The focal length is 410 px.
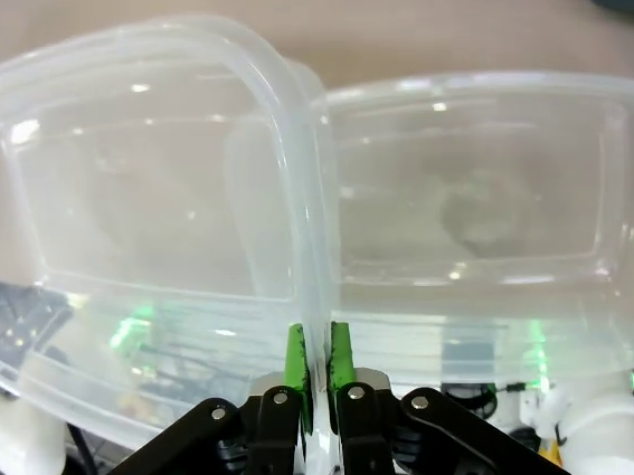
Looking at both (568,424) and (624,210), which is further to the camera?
(568,424)

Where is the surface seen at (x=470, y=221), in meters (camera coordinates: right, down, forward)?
(0.130, -0.014, 0.331)

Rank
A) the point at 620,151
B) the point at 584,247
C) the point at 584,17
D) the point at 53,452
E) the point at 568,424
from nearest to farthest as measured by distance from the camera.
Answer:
the point at 584,17 → the point at 620,151 → the point at 584,247 → the point at 568,424 → the point at 53,452

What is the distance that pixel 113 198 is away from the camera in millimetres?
398

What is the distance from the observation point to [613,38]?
0.230 meters

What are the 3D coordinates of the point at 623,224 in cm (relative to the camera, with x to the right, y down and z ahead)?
(27.2, -1.6, 28.9)

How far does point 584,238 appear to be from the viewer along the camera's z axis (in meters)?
0.305

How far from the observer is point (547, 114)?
0.904 feet

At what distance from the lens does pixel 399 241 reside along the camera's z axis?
0.357 m

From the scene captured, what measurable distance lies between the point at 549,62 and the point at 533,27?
0.096 ft

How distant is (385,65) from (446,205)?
12.5cm

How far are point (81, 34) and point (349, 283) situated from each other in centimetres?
38.7

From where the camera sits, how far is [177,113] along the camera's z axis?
1.094 ft

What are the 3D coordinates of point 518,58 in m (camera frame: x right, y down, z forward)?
(0.154, -0.138, 0.265)

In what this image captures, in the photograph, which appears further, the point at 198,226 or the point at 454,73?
the point at 198,226

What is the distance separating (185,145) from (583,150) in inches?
13.38

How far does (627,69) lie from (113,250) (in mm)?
541

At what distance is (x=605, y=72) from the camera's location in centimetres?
24.5

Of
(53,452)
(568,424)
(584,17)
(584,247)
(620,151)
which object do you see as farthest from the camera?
(53,452)

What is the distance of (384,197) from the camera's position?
13.52 inches

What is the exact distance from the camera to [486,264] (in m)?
0.342

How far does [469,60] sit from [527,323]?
24.8cm
